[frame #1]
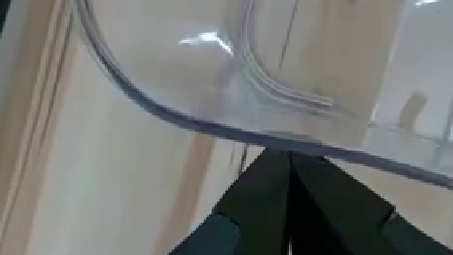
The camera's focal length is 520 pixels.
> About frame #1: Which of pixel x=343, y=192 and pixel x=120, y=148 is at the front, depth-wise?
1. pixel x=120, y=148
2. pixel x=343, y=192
2
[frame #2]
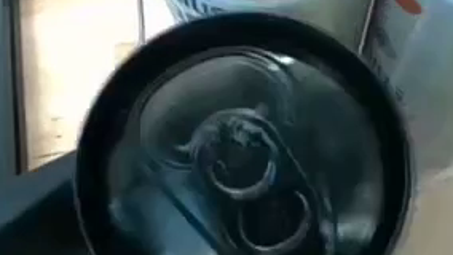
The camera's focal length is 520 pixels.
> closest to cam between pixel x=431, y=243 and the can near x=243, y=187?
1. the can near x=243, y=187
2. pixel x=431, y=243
1
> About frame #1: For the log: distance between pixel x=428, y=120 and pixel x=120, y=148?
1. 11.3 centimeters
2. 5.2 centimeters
1
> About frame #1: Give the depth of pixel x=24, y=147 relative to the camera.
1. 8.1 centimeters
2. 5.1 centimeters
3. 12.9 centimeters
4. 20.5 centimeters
4
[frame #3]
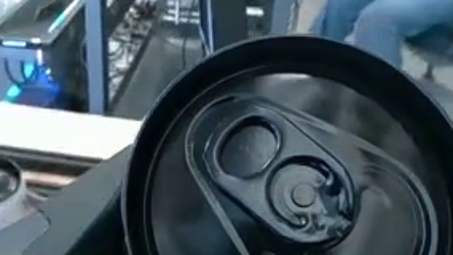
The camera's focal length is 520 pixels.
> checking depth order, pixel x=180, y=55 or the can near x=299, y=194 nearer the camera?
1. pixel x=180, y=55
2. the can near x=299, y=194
2
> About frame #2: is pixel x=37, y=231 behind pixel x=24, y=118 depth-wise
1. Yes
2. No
2
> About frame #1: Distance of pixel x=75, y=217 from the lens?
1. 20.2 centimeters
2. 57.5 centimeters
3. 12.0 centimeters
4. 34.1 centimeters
1
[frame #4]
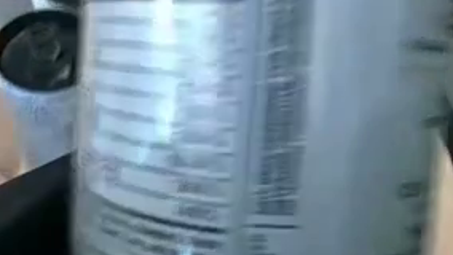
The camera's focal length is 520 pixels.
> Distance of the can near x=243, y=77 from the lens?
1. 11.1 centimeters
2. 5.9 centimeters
2
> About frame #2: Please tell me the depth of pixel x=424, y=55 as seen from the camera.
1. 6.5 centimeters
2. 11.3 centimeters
2
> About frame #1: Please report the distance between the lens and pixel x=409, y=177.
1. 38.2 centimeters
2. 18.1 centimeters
2
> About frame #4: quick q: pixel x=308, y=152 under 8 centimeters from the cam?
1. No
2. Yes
2
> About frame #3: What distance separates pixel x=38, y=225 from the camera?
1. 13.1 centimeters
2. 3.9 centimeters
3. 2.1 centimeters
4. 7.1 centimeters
4
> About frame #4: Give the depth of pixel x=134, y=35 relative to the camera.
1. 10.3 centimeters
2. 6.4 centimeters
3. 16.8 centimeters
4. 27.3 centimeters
2
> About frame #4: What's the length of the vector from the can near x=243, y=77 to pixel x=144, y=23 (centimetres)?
1.4 centimeters
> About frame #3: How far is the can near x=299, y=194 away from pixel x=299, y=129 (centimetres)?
1.1 centimeters
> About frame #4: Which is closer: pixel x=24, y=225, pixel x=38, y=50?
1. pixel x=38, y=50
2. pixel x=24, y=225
2
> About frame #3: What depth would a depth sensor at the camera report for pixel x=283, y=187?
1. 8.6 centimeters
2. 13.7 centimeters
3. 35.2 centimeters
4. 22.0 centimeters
1
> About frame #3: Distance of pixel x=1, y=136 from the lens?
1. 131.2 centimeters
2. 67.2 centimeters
2
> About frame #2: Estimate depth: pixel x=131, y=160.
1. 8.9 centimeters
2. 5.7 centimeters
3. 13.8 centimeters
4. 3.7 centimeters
1
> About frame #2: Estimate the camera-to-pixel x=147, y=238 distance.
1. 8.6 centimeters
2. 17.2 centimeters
1
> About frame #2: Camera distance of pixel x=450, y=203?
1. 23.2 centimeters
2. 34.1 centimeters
1
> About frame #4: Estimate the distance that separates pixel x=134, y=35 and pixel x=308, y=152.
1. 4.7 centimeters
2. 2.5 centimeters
2
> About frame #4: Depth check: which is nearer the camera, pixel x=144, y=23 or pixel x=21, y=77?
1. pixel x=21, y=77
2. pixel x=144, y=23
2
